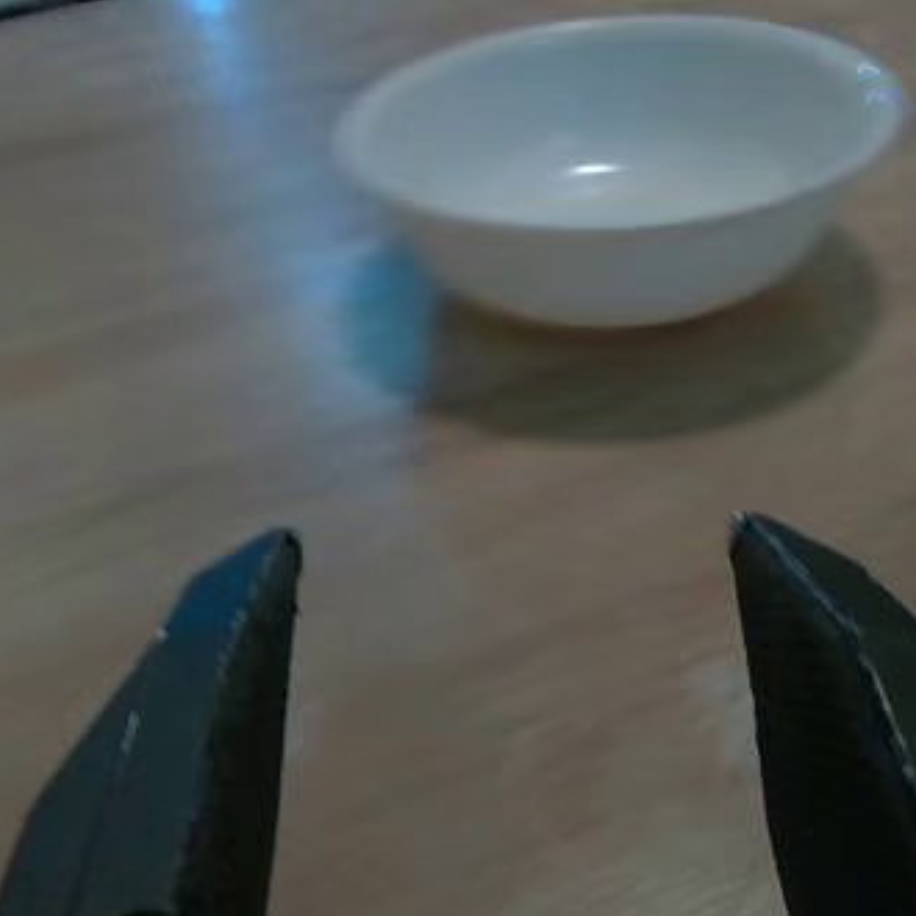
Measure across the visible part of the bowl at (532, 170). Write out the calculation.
Real span ≈ 12.8 cm
Edge pixels: (342, 170), (867, 170)
Span in pixels = 867 - 342 = 525 px
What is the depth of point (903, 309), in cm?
28.6
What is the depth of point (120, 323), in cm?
33.6
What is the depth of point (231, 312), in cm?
33.1
